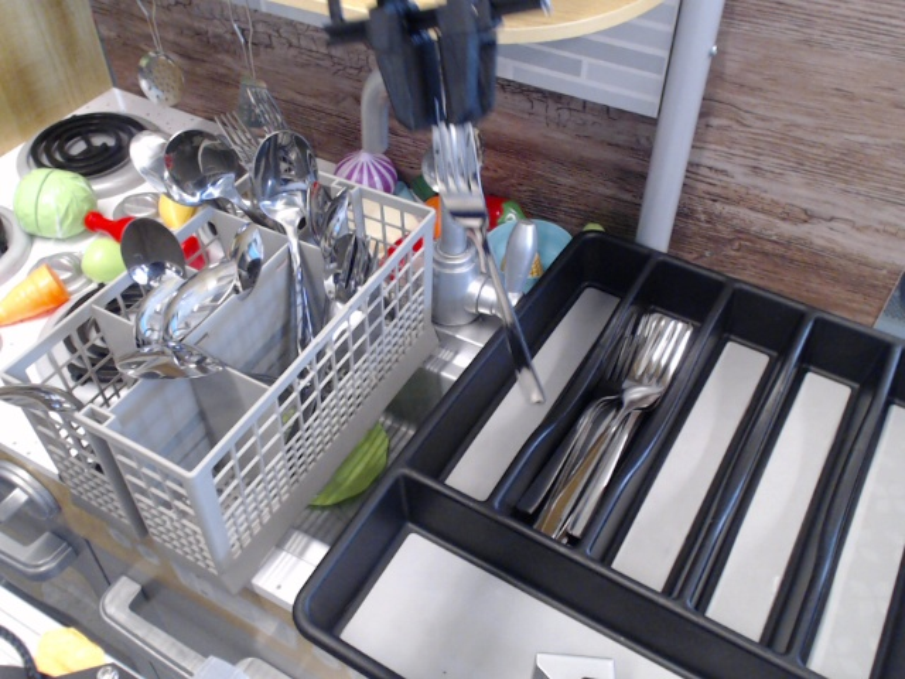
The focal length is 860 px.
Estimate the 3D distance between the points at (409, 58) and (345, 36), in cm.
3.3
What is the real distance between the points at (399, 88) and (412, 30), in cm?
2.4
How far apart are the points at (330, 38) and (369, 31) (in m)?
0.020
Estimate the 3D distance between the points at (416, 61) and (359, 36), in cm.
2.6
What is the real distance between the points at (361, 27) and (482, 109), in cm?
6.3
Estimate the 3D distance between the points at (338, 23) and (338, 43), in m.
0.008
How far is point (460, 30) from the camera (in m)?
0.342
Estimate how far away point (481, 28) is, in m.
0.348
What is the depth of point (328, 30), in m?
0.376
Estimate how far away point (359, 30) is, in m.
0.370
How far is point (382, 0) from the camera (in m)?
0.360
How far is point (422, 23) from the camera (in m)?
0.357
